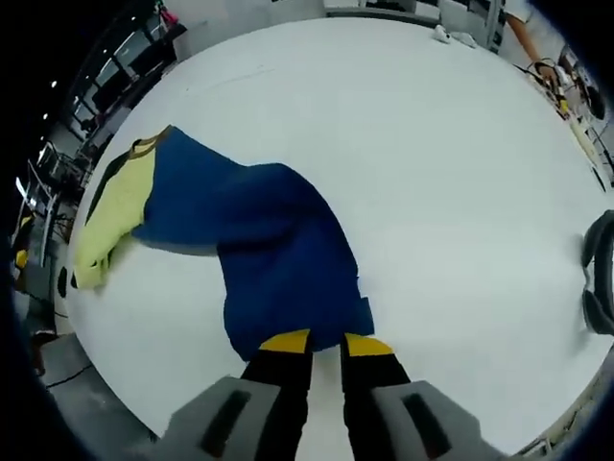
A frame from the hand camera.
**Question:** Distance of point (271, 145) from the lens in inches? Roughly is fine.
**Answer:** 7

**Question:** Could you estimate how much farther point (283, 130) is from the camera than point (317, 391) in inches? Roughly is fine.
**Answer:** 3

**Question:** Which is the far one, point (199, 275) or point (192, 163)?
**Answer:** point (192, 163)

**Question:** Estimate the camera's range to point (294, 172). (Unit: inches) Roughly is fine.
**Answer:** 6

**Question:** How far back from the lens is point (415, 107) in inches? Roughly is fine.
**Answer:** 7

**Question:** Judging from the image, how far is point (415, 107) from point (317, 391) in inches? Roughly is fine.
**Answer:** 11

